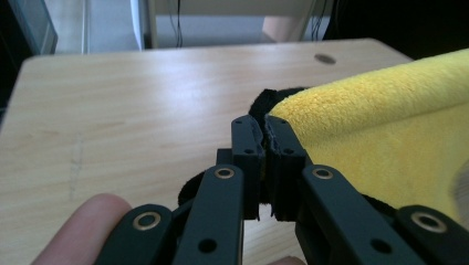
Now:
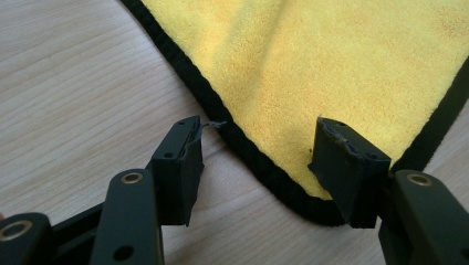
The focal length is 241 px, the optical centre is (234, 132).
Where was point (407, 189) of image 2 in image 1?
on the gripper
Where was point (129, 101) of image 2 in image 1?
out of view
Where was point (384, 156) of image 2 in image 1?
on the gripper
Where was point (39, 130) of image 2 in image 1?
out of view
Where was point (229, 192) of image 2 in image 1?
out of view
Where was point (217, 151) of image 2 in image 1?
out of view
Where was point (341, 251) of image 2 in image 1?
out of view
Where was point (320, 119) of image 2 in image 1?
on the gripper
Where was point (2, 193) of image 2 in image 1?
out of view
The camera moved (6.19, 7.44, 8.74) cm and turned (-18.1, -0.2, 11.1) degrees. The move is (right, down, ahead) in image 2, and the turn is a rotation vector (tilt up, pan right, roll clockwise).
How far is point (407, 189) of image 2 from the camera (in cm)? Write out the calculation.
Same point in image 1: it moves with the camera, so can't triangulate
Estimated depth ≈ 5.9 cm
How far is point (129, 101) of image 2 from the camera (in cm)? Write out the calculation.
Same point in image 1: out of view, so can't triangulate
Estimated depth ≈ 12.7 cm
